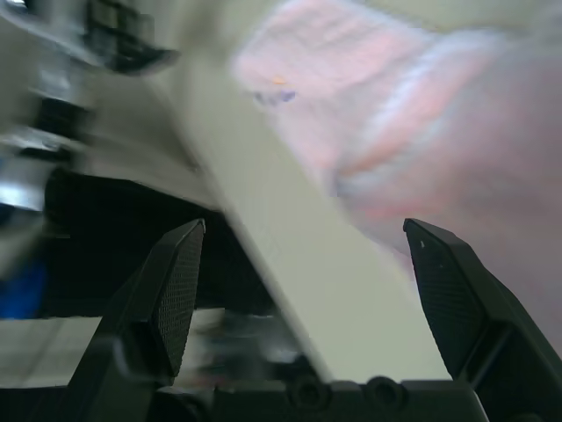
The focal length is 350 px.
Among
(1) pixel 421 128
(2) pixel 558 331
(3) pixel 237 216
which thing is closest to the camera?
(2) pixel 558 331

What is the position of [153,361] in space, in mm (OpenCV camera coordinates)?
(-30, 37, 85)

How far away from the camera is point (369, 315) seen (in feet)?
0.816

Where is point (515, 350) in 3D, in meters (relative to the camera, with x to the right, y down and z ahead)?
(0.051, 0.030, 0.073)

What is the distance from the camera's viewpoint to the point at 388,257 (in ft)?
0.778

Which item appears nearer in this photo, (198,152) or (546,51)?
(546,51)

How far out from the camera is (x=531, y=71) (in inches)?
6.96

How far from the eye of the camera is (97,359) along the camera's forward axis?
6.8cm

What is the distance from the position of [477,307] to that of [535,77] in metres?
0.157

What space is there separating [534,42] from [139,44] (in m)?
0.363

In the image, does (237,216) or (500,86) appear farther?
(237,216)

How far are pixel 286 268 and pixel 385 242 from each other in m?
0.117

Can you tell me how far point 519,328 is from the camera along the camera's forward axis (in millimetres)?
72

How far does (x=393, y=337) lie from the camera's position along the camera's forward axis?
9.09 inches

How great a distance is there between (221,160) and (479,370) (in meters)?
0.405

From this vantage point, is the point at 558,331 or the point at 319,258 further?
the point at 319,258

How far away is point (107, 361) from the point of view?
0.222 feet

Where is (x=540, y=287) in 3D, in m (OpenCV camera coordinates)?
(0.130, 0.038, 0.168)

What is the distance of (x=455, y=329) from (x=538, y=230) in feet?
0.383

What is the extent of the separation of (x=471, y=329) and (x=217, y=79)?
46.3 centimetres

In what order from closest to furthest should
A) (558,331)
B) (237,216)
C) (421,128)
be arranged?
1. (558,331)
2. (421,128)
3. (237,216)

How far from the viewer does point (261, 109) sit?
0.381 meters

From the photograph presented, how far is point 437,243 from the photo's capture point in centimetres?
10.3
